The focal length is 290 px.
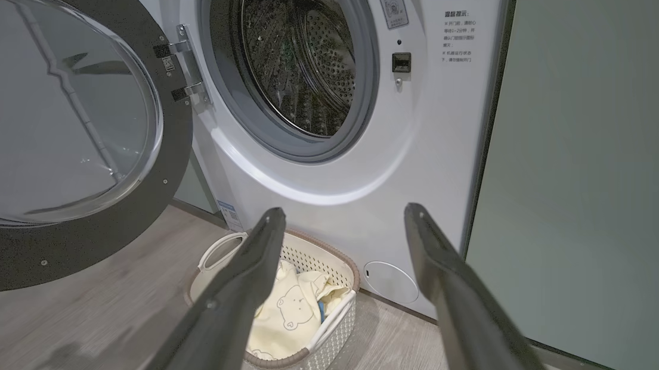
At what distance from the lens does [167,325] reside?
2.147ft

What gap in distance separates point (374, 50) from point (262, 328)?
47.2 cm

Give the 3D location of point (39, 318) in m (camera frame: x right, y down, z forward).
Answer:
(-0.722, 0.332, 0.727)

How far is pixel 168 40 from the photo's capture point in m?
0.500

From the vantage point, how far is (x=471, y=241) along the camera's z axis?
39.2 cm

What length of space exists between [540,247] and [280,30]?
0.477m

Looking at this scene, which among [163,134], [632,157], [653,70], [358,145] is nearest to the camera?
[653,70]

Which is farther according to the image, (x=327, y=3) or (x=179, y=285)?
(x=179, y=285)

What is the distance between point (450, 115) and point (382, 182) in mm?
144

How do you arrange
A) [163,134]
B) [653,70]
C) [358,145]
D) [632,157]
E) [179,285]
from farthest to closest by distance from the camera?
[179,285], [163,134], [358,145], [632,157], [653,70]

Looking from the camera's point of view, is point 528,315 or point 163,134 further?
point 163,134

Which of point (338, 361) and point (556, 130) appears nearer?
point (556, 130)

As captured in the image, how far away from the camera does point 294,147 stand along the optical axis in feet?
1.743

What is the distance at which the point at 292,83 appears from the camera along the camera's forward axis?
19.53 inches

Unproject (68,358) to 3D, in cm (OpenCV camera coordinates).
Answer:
(-55.1, 36.8, 61.9)

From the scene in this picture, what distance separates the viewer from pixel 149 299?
2.372 feet

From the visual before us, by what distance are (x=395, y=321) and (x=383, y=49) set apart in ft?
1.642

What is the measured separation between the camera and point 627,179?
253 mm

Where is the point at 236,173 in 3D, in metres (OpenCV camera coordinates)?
(-0.199, -0.025, 0.636)

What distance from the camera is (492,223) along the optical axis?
360 millimetres

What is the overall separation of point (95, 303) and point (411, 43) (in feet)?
3.015

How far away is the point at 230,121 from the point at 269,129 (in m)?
0.087

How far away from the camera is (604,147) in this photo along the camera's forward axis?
0.250m
